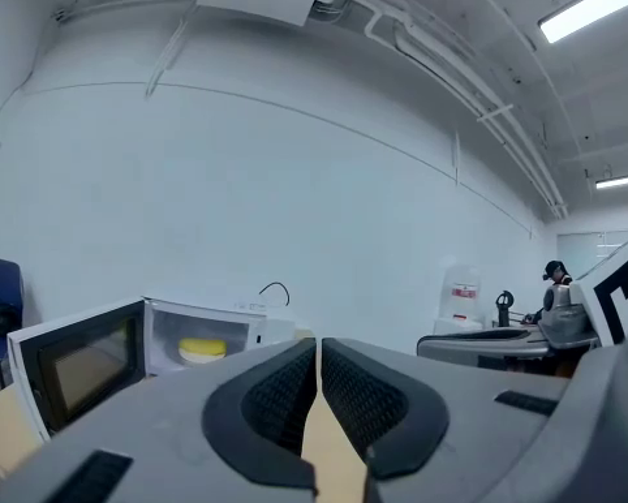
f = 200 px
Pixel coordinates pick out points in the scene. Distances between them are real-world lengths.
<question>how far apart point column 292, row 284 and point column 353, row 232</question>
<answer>48.6 cm.</answer>
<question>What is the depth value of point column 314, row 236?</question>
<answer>110.5 cm.</answer>
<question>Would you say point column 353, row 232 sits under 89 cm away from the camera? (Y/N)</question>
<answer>N.</answer>
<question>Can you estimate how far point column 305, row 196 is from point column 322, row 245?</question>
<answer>30.0 cm.</answer>
